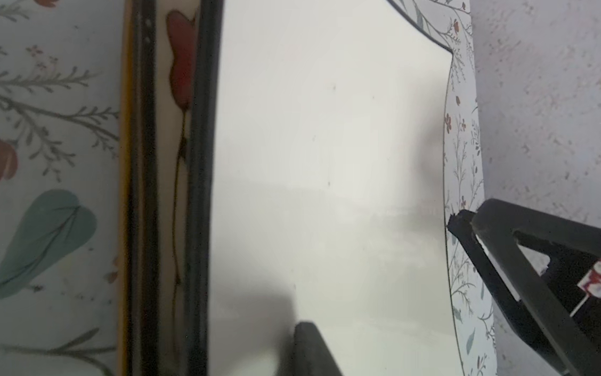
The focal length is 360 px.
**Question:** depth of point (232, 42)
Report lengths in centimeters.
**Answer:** 6.8

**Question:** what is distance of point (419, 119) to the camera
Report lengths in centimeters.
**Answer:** 18.7

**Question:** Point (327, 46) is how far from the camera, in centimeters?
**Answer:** 10.7

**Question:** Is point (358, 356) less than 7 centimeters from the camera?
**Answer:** no

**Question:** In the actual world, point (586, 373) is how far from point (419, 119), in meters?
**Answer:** 0.110

